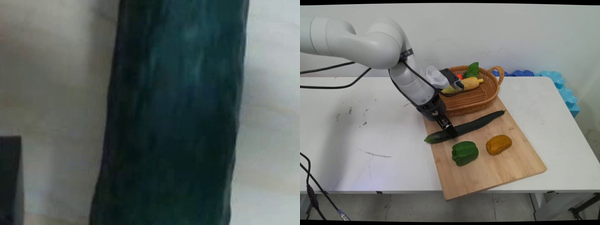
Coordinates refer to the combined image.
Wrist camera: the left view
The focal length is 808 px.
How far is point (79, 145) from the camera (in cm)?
25.2
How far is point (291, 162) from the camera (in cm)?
25.6
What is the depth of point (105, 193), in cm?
22.6
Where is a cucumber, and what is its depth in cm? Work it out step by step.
Location: (180, 51)
Opposite edges: (120, 5), (247, 19)
Span in the image = sqrt((247 - 120)^2 + (19 - 5)^2) = 128 px
Actual span ≈ 3.6 cm
Distance from the camera = focal length * actual span / span in the image = 808 * 3.6 / 128 = 22.7 cm
